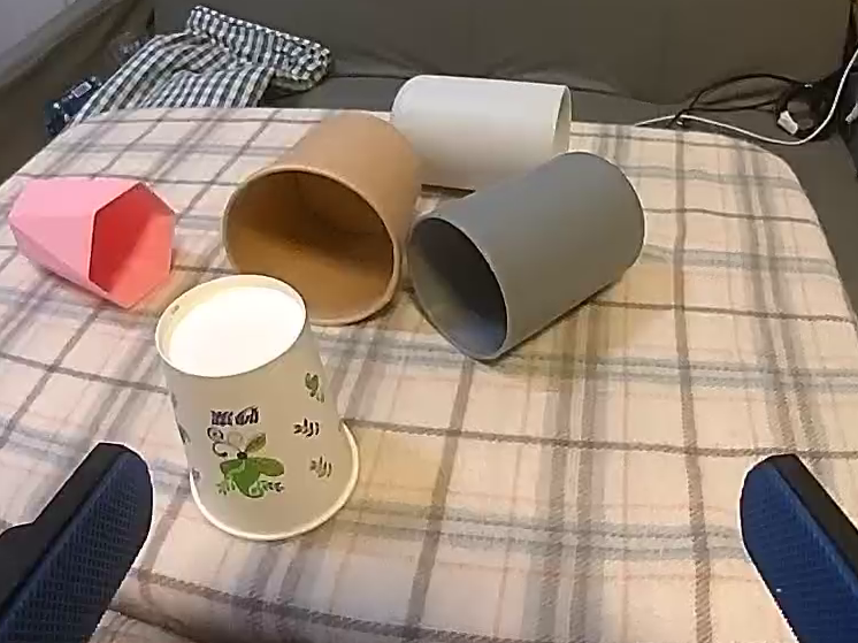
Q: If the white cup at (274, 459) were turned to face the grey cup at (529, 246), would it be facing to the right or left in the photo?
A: Right
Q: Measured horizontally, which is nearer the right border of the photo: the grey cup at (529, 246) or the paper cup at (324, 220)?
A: The grey cup
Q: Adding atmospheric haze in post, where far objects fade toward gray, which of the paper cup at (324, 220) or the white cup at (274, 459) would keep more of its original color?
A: The white cup
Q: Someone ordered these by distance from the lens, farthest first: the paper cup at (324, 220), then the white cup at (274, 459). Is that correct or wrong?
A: Correct
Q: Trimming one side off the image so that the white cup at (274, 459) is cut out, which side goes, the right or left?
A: Left
